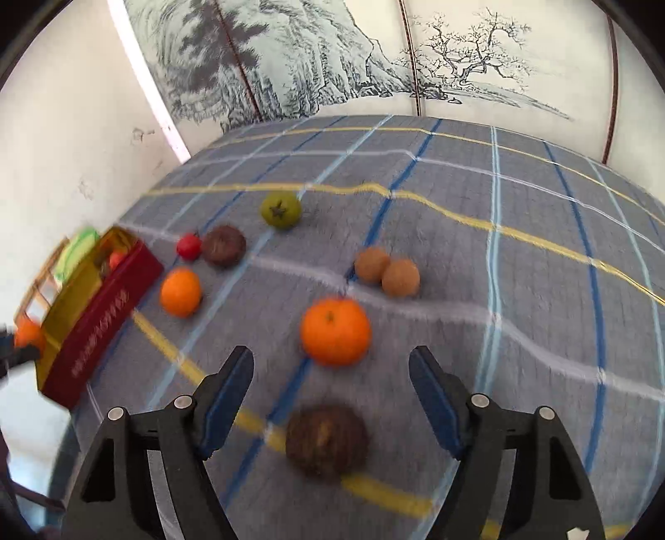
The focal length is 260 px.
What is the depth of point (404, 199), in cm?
21.4
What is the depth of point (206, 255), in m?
0.212
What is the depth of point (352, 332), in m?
0.130
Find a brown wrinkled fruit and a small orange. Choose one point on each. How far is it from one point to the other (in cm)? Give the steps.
Brown wrinkled fruit: pixel (326, 440), depth ≈ 9.7 cm
Small orange: pixel (336, 331), depth ≈ 12.9 cm
Difference across the image ≈ 4.5 cm
Depth difference = 12.9 - 9.7 = 3.2 cm
Total distance = √(difference across the image² + depth difference²) = √(4.5² + 3.2²) = 5.5 cm
